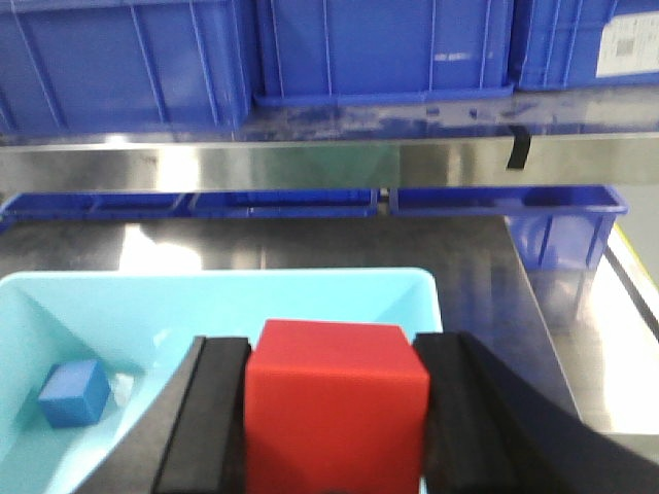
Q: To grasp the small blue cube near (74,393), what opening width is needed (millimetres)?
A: Around 51 mm across.
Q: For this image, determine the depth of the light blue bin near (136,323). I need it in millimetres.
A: Maybe 403 mm.
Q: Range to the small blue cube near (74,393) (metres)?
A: Close to 0.370 m.
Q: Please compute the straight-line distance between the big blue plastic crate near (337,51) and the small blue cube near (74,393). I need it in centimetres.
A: It's about 51.2 cm.
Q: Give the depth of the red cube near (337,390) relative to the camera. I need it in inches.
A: Estimated at 3.6 in.
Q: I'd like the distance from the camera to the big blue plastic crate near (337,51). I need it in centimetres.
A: That's 68.2 cm.
